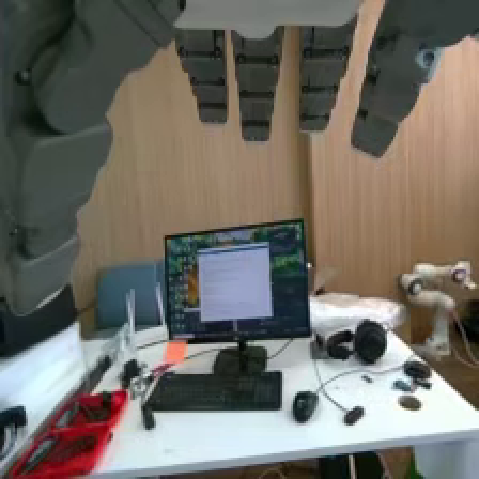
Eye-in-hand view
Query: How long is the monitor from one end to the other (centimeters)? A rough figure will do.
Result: about 53 cm
